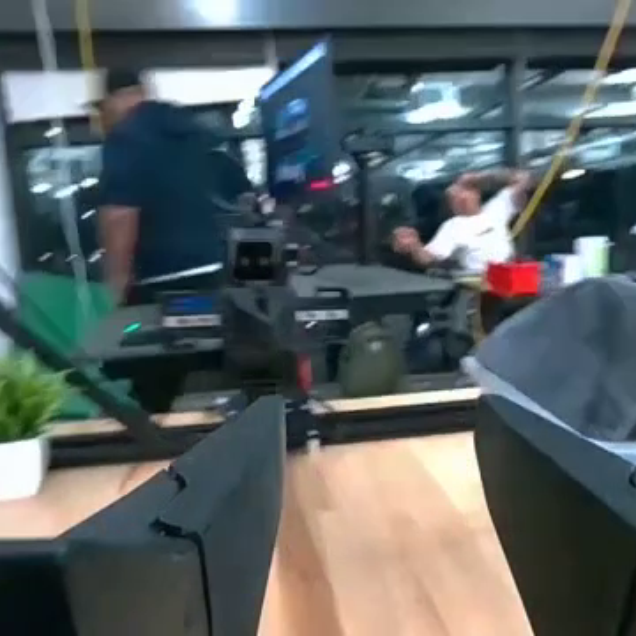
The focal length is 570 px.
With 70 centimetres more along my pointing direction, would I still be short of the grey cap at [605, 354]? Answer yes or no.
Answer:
No.
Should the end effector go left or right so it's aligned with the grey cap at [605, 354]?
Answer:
For the grey cap at [605, 354], it's right.
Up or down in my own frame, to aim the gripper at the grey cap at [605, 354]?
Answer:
Shift down.
